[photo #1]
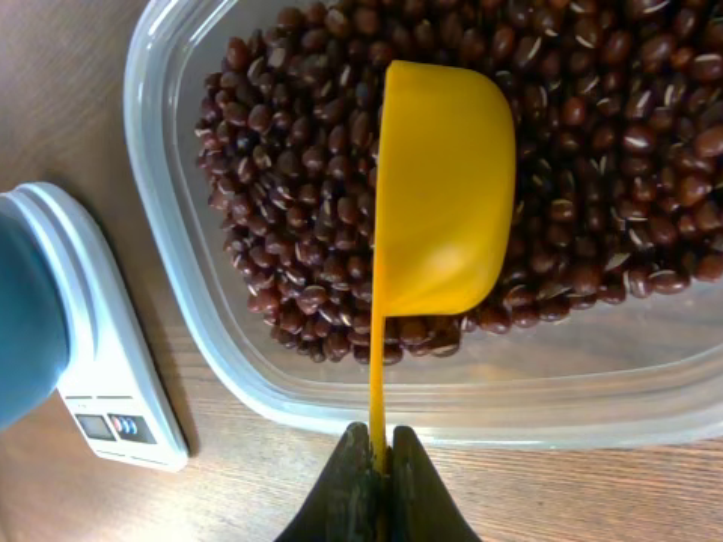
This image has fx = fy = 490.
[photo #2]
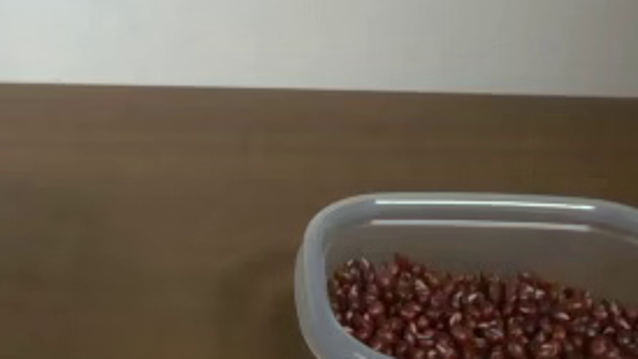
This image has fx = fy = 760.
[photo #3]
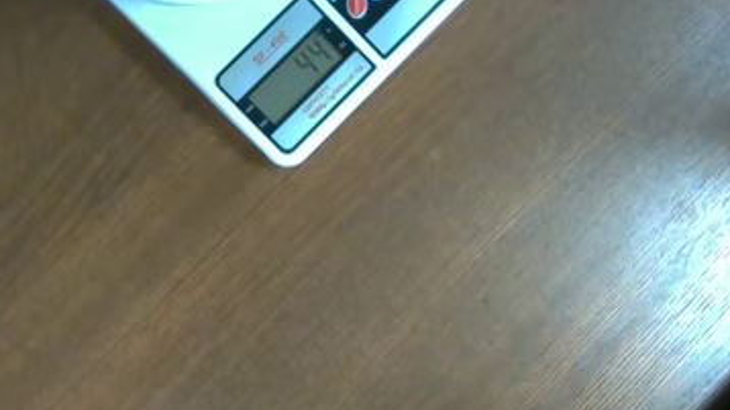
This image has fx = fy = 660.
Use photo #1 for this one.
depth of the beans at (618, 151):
108 mm
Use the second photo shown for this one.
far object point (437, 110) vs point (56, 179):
Point (437, 110)
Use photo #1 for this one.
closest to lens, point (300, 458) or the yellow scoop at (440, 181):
The yellow scoop at (440, 181)
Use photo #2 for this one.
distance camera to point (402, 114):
605 mm
